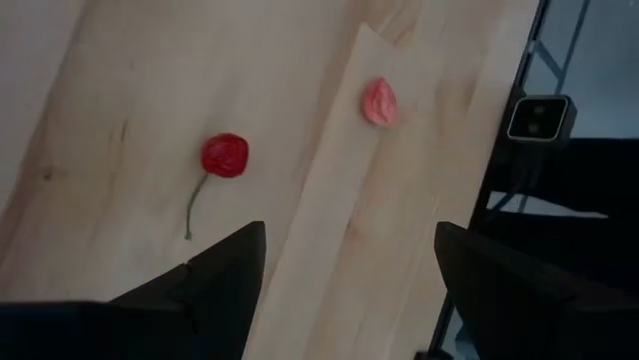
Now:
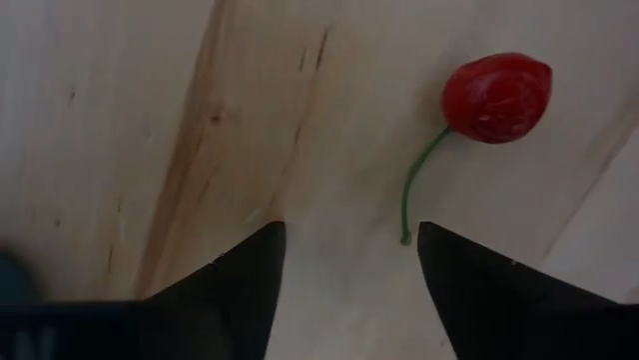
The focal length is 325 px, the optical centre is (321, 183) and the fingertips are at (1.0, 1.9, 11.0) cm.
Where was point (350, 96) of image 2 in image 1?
[146, 156]
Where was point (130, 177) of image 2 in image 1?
out of view
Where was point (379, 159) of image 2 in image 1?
[169, 192]
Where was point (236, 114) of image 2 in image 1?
[64, 171]
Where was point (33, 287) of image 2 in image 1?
out of view
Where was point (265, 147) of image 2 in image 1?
[86, 191]
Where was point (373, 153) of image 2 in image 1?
[165, 188]
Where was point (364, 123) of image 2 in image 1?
[157, 171]
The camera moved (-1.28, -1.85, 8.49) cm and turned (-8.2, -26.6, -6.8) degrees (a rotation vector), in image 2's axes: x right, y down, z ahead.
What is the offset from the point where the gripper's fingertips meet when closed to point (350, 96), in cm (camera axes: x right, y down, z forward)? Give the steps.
In image 1: (146, 156)
Lens distortion: small, but the parallax is too slight for a reliable depth
Estimated depth ~ 9.5 cm
Right of the camera = (x - centre x) * depth / focal length = (350 - 321) * 9.5 / 325 = 0.8 cm
Down from the camera = (y - centre y) * depth / focal length = (96 - 183) * 9.5 / 325 = -2.5 cm
Offset = (right, down, depth) - fingertips = (0.8, -2.5, 9.5) - (1.0, 1.9, 11.0) = (-0.2, -4.4, -1.5) cm
Between the fingers? no
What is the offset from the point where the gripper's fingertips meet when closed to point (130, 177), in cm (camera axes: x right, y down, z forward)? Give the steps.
In image 1: out of view, so can't triangulate
Estimated depth ~ 9.6 cm
Right of the camera = (x - centre x) * depth / focal length = (130 - 321) * 9.6 / 325 = -5.6 cm
Down from the camera = (y - centre y) * depth / focal length = (177 - 183) * 9.6 / 325 = -0.2 cm
Offset = (right, down, depth) - fingertips = (-5.6, -0.2, 9.6) - (1.0, 1.9, 11.0) = (-6.6, -2.1, -1.4) cm
Between the fingers? no
